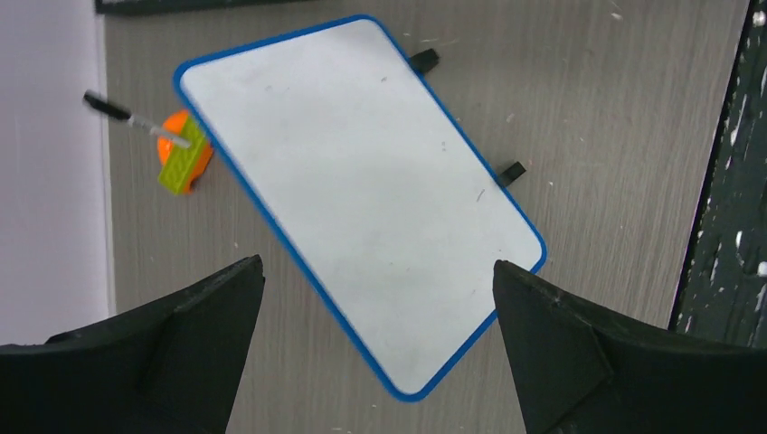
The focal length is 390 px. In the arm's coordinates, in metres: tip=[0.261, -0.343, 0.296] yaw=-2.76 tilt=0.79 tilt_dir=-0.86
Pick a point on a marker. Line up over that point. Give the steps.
Marker: pixel (99, 104)
Where the gripper would land: (453, 208)
Error right in the picture ≈ -0.297 m
Error up in the picture ≈ 0.093 m
Picture right, in the arm's axes = (cos(yaw), sin(yaw)) = (cos(-2.76), sin(-2.76)) = (-0.928, -0.372)
Picture up, in the arm's axes = (-sin(yaw), cos(yaw)) = (0.372, -0.928)
Move = error right × picture right + error up × picture up = -0.297 × (-0.928, -0.372) + 0.093 × (0.372, -0.928) = (0.310, 0.024) m
Goal = tip + move = (0.261, -0.343) + (0.310, 0.024) = (0.571, -0.319) m
Distance to move = √(0.310² + 0.024²) = 0.311 m
Lined up to begin with (within 0.02 m)? 0.311 ≥ 0.02, so no
